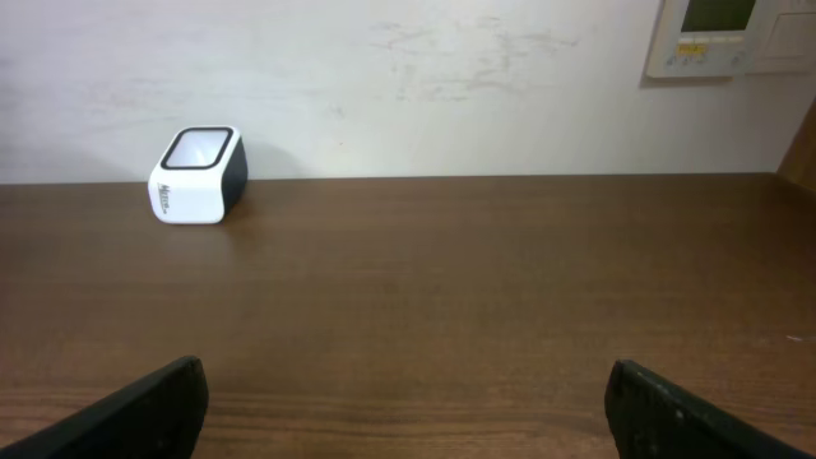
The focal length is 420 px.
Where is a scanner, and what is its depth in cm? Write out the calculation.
Position in the image: (198, 175)
Opposite edges: (151, 175), (247, 175)
Size in pixels = 247 - 151 = 96 px
True size ≈ 11.6 cm
Distance from the camera = focal length × true size / size in pixels = 420 × 11.6 / 96 = 50.8 cm
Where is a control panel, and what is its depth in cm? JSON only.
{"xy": [727, 36], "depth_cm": 53.9}
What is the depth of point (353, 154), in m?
0.61
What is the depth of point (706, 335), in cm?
33.6
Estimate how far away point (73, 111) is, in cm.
58.0
